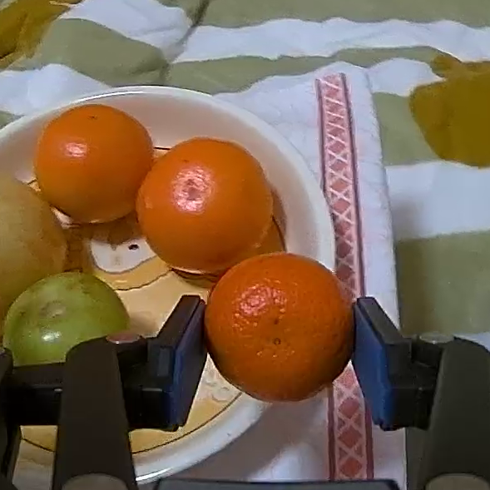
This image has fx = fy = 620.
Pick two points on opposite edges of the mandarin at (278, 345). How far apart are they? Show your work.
True span: about 3.4 cm
Edges: (278, 251), (278, 402)
Span in the image = 402 - 251 = 151 px
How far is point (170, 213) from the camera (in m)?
0.253
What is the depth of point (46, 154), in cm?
27.3
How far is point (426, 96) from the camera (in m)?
0.508
